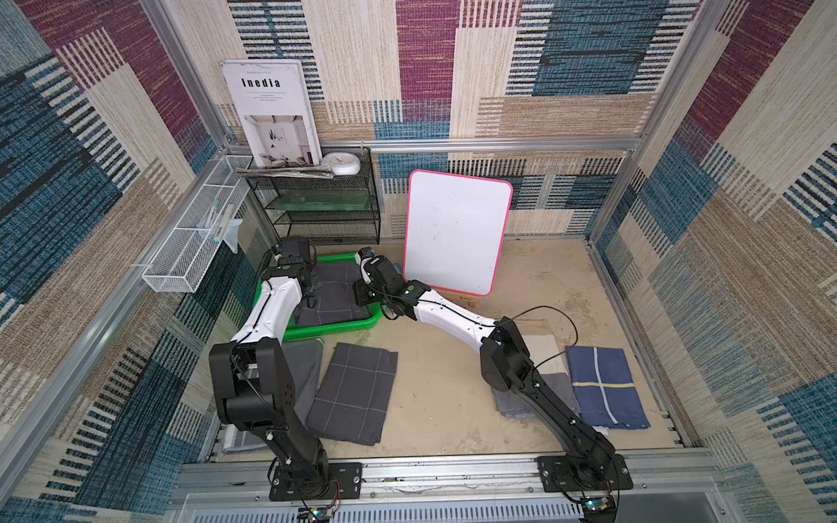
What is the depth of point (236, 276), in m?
1.011
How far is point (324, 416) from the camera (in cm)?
82.7
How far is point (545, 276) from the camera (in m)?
1.122
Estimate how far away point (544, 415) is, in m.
0.651
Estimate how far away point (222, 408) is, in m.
0.472
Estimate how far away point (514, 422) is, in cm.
83.0
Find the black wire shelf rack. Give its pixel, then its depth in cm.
(341, 208), 95.3 cm
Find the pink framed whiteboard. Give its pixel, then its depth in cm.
(470, 231), 95.4 cm
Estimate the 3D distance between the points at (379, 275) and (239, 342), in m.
0.331
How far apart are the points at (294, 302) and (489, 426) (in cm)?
56.0
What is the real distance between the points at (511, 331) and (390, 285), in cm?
28.6
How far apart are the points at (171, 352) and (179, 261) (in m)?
0.210
